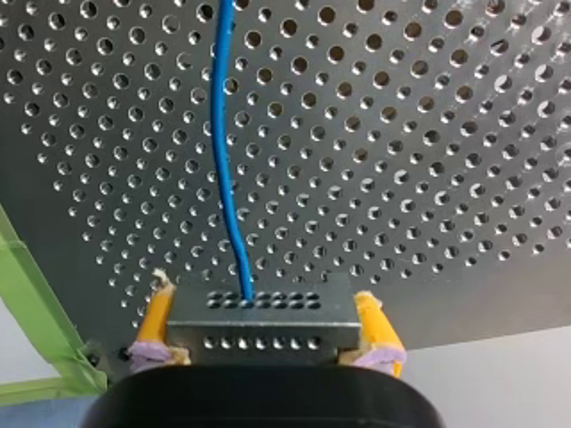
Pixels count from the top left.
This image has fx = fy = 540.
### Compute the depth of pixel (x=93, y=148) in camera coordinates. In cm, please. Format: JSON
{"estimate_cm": 32.7}

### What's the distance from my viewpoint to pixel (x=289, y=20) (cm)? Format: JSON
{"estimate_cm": 28.5}

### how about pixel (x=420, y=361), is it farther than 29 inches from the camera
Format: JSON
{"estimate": false}

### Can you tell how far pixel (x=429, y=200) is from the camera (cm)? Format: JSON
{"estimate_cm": 33.0}

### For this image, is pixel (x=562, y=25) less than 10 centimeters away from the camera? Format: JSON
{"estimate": false}

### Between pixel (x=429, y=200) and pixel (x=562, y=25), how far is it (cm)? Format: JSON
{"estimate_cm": 11.2}

